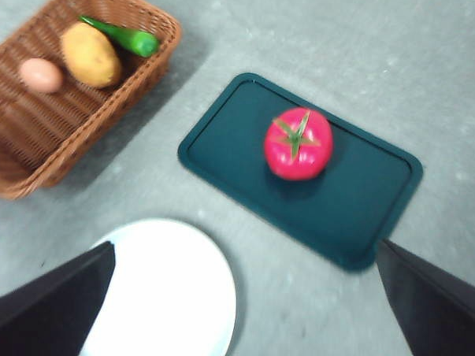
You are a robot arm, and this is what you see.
Q1. one word, left or right: which side of the dark tray at [358, 206] is the egg on in the picture?
A1. left

Q2. Looking at the picture, would you say the egg is left or right of the tomato at [298, 143]?
A2. left

Q3. Would a 20 cm advance along the gripper axis leave the fingertips short of the level of the egg? Answer yes or no.
A3. Yes

